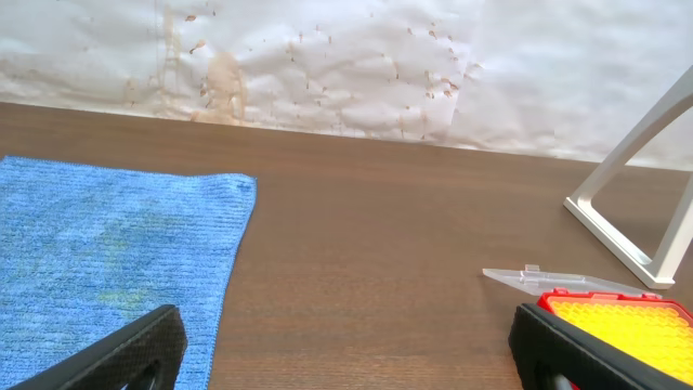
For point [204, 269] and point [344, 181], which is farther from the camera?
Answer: point [344, 181]
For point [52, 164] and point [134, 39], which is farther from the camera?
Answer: point [134, 39]
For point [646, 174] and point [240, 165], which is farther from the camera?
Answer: point [646, 174]
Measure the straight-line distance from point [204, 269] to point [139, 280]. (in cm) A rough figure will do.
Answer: roughly 5cm
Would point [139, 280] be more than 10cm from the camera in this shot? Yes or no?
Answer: yes
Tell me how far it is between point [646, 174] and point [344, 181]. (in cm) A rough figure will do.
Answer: roughly 60cm
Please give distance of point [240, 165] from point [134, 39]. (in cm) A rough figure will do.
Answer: roughly 26cm
